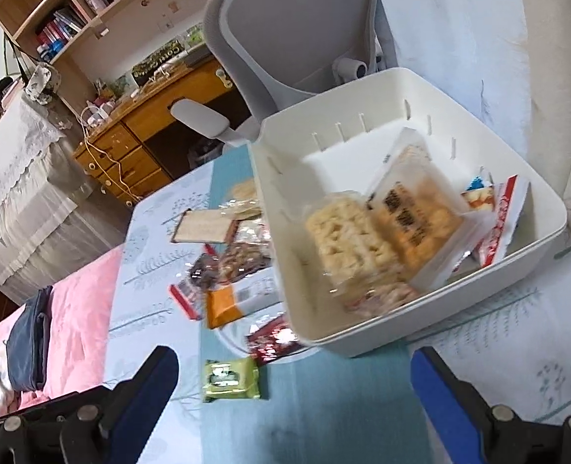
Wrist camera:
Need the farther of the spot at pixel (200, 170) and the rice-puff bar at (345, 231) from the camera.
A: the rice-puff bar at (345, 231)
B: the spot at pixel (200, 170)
B
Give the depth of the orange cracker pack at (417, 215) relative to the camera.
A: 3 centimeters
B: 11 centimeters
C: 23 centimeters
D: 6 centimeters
C
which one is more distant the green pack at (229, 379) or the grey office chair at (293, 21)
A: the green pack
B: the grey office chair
B
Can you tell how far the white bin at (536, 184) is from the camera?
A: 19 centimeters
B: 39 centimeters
A
